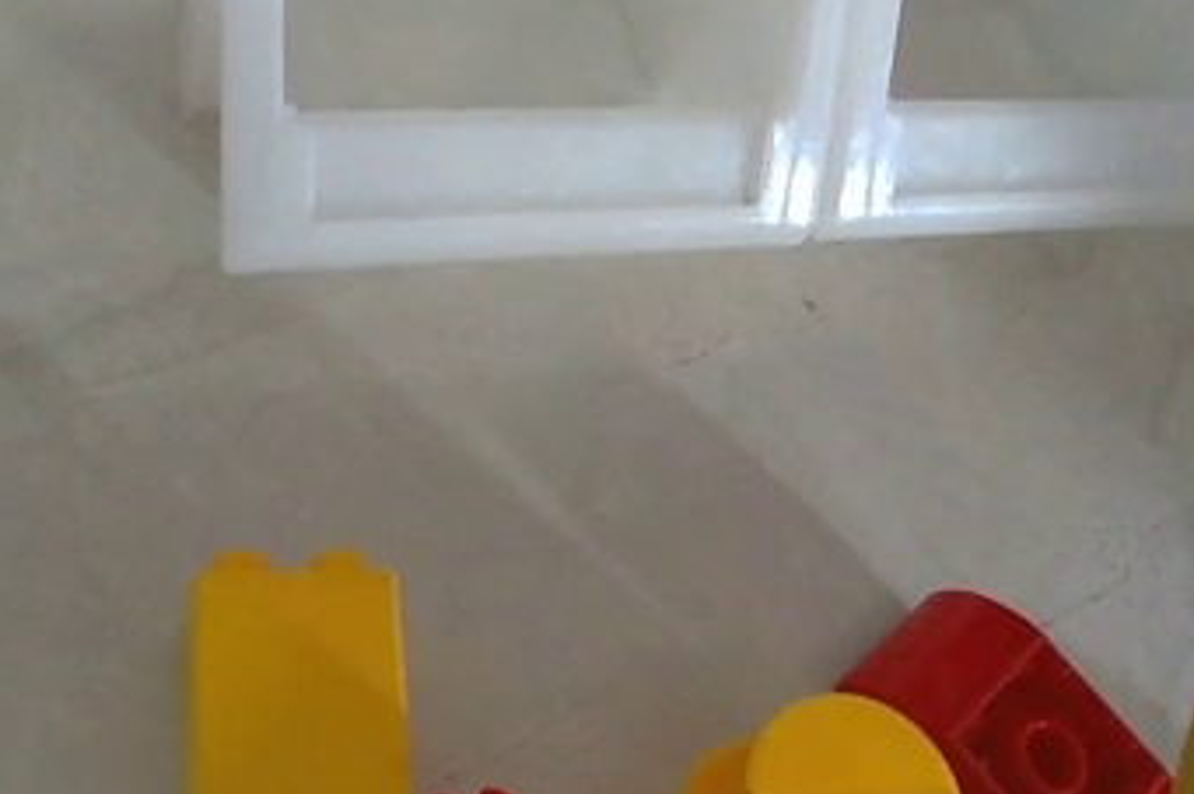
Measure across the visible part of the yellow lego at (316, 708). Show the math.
Physical span ≈ 3.3 cm
Edges: (187, 708), (407, 708)
Span in the image = 407 - 187 = 220 px
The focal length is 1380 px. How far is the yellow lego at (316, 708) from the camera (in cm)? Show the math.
Depth = focal length × physical span / span in the image = 1380 × 3.3 / 220 = 20.7 cm
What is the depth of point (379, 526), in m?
0.255
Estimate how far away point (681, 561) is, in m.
0.267
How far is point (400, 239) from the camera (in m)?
0.252
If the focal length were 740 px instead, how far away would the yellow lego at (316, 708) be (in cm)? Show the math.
Depth = focal length × physical span / span in the image = 740 × 3.3 / 220 = 11.1 cm
